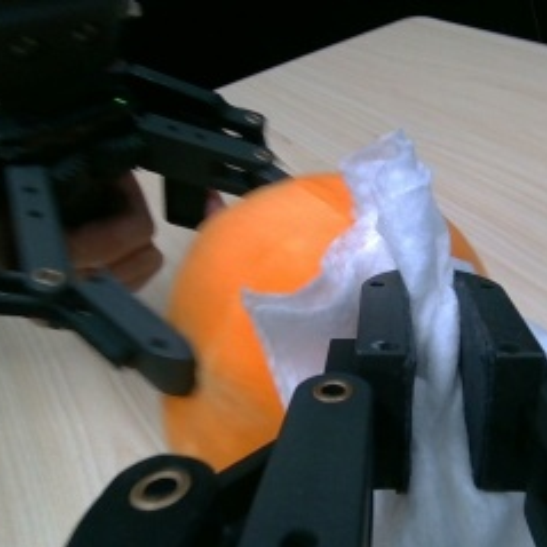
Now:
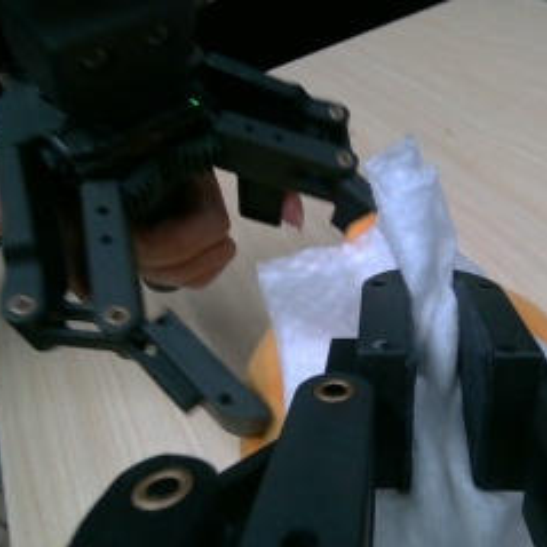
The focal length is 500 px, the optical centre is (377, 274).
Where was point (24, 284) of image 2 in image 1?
moved
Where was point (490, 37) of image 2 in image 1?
[415, 58]
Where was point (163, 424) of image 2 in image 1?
[106, 401]
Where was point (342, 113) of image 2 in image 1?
moved
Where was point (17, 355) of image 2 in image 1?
out of view
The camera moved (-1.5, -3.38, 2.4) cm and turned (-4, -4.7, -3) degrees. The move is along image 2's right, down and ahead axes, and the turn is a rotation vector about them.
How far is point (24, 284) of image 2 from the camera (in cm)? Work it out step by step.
Match in image 1: it moved, so can't triangulate
Depth: about 12.7 cm
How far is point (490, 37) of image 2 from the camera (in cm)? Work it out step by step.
Match in image 1: (415, 58)
Lens distortion: small
Without the rotation = (415, 58) rotated by (4, 4.7, 3) degrees = (471, 16)
Parallax in y = 16 - 37 = -21 px
Pixels from centre = 16 - 274 = -258 px
Depth = (focal length * move down - pixels from centre * move ahead) / parallax = (500 * (-3.38) - (-258) * 2.4) / (-21) = (-1690 - (-619.2)) / (-21) = -1070.8 / (-21) = 51.0 cm
